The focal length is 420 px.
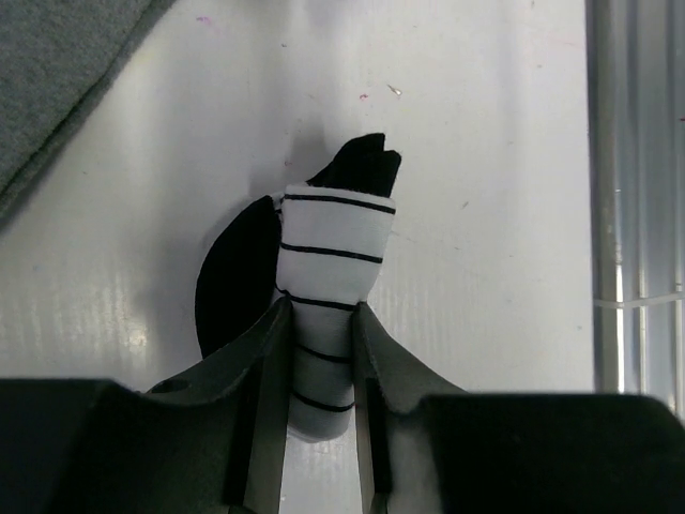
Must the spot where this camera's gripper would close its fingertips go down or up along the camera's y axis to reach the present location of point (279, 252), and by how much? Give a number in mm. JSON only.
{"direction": "up", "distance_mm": 20}

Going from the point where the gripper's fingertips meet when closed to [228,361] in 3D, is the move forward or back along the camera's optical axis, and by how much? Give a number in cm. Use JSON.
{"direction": "back", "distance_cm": 6.0}

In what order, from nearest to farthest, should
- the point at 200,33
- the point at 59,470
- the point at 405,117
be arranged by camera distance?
1. the point at 59,470
2. the point at 200,33
3. the point at 405,117

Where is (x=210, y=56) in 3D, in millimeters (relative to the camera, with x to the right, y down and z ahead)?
(-47, -73, 150)

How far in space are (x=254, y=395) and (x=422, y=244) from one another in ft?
0.390

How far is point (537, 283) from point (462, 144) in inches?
3.04

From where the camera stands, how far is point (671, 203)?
23.1 cm

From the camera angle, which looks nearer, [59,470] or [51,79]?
[59,470]

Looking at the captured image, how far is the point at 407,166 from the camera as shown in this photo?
0.584 ft

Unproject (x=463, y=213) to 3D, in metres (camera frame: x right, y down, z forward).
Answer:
(0.055, -0.021, 0.188)

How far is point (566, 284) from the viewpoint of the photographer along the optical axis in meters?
0.209

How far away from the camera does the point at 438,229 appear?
184 mm

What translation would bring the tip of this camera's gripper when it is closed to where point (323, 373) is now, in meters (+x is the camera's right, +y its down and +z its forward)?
(0.000, 0.018, -0.016)

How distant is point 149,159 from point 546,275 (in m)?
0.183

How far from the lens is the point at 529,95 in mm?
198

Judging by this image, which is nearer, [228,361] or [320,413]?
[228,361]

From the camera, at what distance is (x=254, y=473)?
0.081m

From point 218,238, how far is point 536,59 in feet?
0.562

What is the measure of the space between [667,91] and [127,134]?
0.888ft

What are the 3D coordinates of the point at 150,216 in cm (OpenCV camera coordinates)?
(-6.6, -1.5, 14.5)

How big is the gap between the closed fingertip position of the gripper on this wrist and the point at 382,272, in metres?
0.037

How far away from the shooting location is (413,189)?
0.179m

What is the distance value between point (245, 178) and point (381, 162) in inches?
2.07

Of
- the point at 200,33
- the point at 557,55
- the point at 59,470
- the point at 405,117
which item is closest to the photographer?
the point at 59,470

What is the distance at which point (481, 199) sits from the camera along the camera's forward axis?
0.191 meters

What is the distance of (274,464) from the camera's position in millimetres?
106
